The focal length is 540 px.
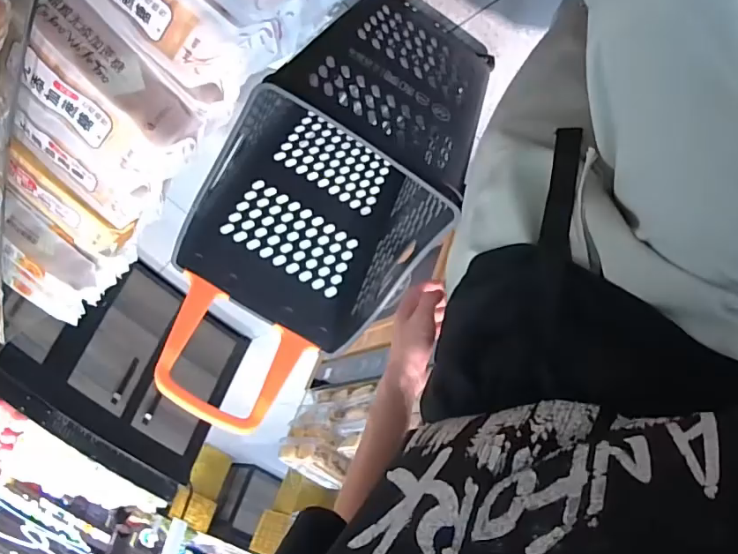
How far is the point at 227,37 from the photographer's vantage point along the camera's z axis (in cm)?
44.8

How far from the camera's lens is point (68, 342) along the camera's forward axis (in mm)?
2010

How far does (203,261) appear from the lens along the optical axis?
1.027 m

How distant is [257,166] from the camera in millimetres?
1110

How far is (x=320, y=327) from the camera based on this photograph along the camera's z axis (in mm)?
1082

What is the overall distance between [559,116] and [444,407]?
0.923ft

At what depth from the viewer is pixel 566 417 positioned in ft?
1.015

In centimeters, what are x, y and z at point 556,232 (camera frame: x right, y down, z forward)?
(14.8, -3.5, 40.9)

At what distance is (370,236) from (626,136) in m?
0.876

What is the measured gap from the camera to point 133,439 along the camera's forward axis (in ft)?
6.960

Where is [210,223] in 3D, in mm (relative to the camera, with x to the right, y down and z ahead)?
(-311, -103, 1023)

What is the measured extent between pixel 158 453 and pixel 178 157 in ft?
6.556

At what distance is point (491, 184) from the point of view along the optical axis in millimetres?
486

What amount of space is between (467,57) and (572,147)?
691 mm

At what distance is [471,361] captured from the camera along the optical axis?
1.388ft

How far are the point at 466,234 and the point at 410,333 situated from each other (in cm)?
12.3

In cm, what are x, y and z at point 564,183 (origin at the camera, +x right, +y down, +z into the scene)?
(16.0, -7.8, 42.2)

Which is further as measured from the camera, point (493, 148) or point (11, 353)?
point (11, 353)

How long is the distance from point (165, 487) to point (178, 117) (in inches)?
81.41
